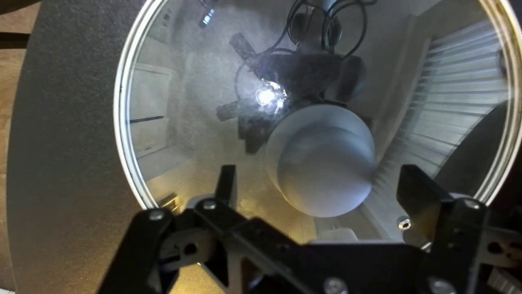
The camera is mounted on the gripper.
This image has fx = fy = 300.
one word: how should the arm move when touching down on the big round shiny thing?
Gently
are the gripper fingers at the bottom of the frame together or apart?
Apart, with a gap between
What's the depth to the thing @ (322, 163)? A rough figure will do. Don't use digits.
Fourteen centimetres
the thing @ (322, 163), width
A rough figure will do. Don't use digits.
Six centimetres
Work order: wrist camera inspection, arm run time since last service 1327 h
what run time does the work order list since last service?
The work order lists 1327 h since the last service.
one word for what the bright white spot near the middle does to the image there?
Glare
